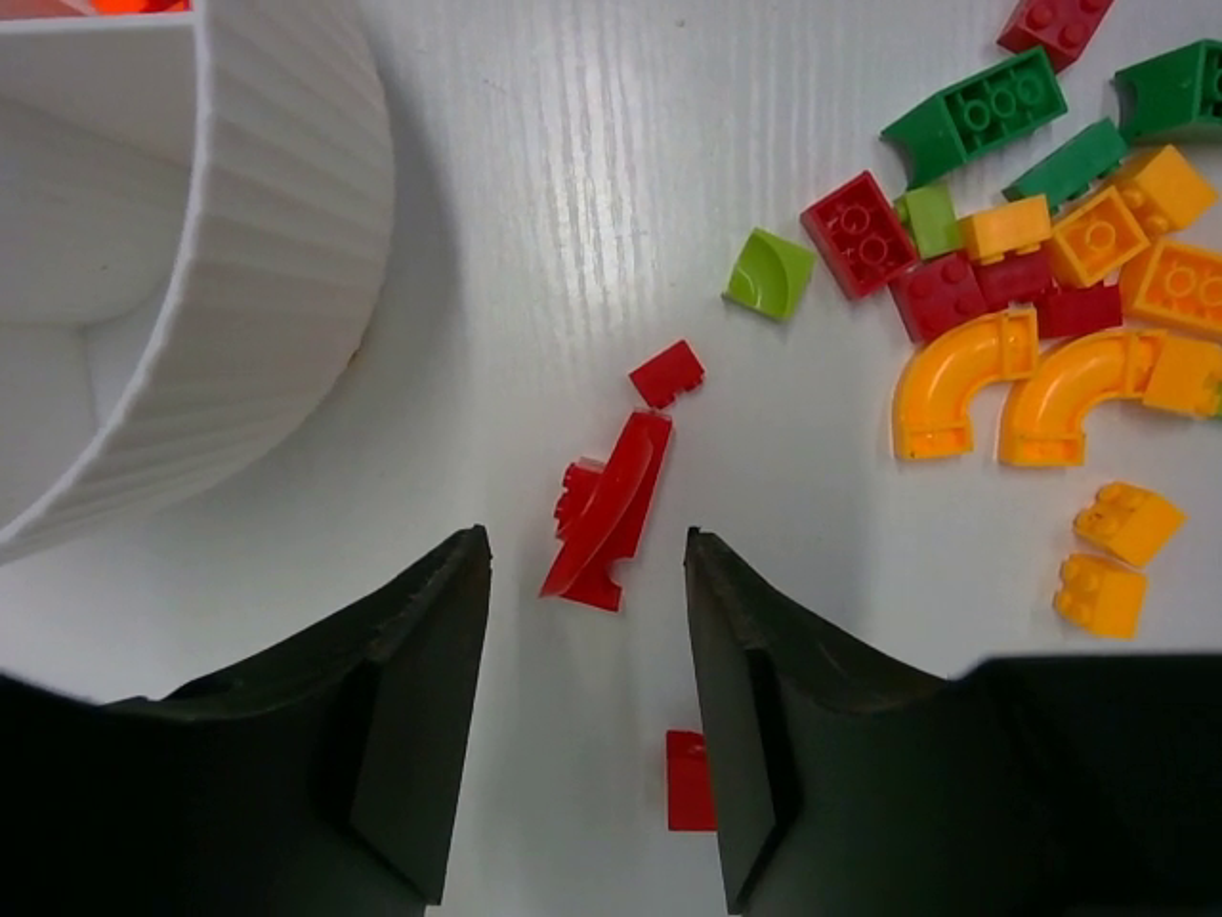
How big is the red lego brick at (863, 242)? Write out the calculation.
Actual span ≈ 2.4 cm
Opposite edges: (833, 193), (888, 281)
Span in pixels = √((888 − 833)² + (281 − 193)²) = 104 px
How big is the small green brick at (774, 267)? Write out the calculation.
Actual span ≈ 1.6 cm
Opposite edges: (756, 310), (785, 241)
Span in pixels = √((785 − 756)² + (310 − 241)²) = 75 px
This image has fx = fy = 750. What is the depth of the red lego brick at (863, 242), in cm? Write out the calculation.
Depth = focal length × actual span / span in pixels = 750 × 2.4 / 104 = 17.3 cm
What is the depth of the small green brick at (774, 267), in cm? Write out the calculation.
Depth = focal length × actual span / span in pixels = 750 × 1.6 / 75 = 16.0 cm
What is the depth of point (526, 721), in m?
0.200
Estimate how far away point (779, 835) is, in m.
0.070
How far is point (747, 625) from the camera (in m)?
0.096
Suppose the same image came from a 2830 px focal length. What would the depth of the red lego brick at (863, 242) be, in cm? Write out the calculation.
Depth = focal length × actual span / span in pixels = 2830 × 2.4 / 104 = 65.3 cm
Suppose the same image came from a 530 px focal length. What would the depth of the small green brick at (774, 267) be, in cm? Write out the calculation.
Depth = focal length × actual span / span in pixels = 530 × 1.6 / 75 = 11.3 cm
